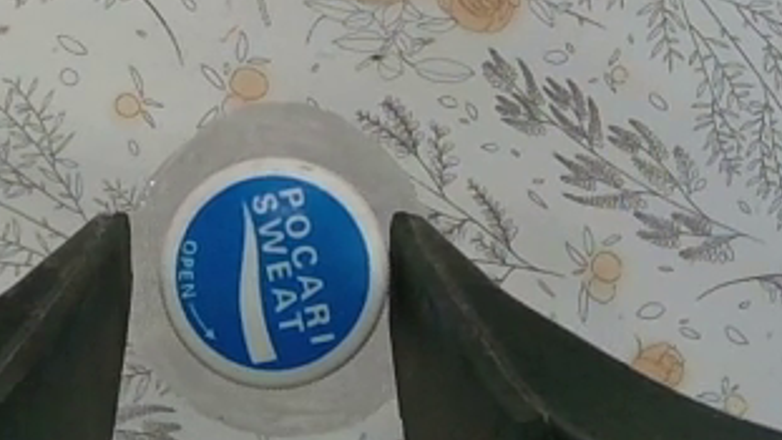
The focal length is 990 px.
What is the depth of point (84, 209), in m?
0.335
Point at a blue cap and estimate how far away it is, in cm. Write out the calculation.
Position in the image: (275, 265)
Endpoints: (274, 159), (274, 385)
Span in pixels = 385 - 159 = 226 px
Real span ≈ 3.1 cm
Distance = focal length · real span / span in pixels = 990 · 3.1 / 226 = 13.6 cm
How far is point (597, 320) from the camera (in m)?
0.338
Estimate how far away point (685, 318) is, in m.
0.340
